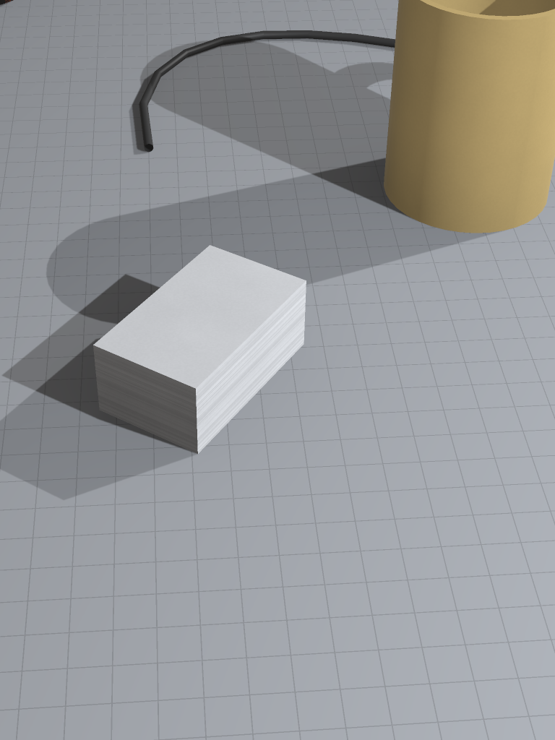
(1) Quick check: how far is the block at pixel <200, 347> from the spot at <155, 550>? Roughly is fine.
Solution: Roughly 7 cm
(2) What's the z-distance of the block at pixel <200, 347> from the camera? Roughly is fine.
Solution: Roughly 40 cm
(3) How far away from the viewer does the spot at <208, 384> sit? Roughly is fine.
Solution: Roughly 39 cm
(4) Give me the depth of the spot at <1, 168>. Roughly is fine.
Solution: Roughly 54 cm
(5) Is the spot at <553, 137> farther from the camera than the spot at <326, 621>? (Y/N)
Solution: Y
